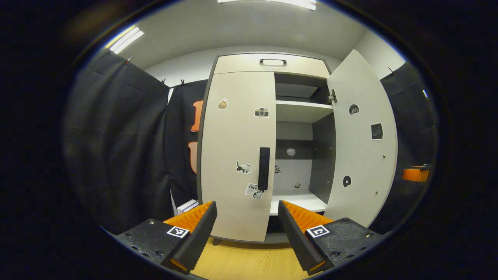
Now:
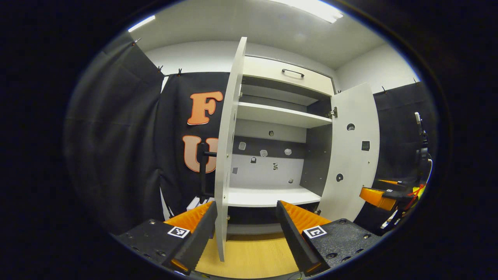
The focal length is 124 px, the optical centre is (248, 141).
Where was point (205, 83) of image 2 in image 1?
hidden
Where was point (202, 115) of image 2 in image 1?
hidden
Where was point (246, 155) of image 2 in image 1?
hidden
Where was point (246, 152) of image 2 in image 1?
hidden
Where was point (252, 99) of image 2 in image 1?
hidden
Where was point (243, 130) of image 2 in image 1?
hidden
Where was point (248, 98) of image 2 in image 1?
hidden
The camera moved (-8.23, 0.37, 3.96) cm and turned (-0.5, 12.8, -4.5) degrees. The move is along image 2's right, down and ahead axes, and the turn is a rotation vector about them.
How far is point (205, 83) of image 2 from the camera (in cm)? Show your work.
Match in image 1: hidden, so can't triangulate
Estimated depth ≈ 87.1 cm
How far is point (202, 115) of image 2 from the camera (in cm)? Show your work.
Match in image 1: hidden, so can't triangulate
Estimated depth ≈ 84.4 cm
